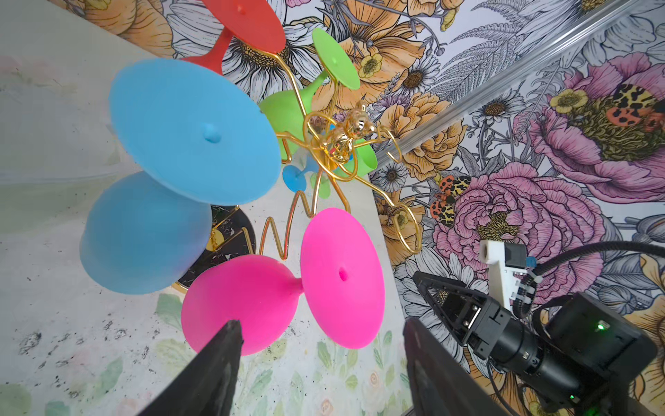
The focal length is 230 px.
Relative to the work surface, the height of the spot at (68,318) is 0.0 cm.
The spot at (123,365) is 0.0 cm above the work surface.
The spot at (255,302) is 23.0 cm above the work surface.
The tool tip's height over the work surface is 32.2 cm.
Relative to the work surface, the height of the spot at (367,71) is 23.1 cm.
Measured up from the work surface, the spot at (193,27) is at 7.7 cm.
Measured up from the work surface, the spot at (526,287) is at 34.7 cm.
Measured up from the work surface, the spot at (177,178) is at 30.7 cm.
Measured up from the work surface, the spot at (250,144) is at 30.4 cm.
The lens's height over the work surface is 40.1 cm.
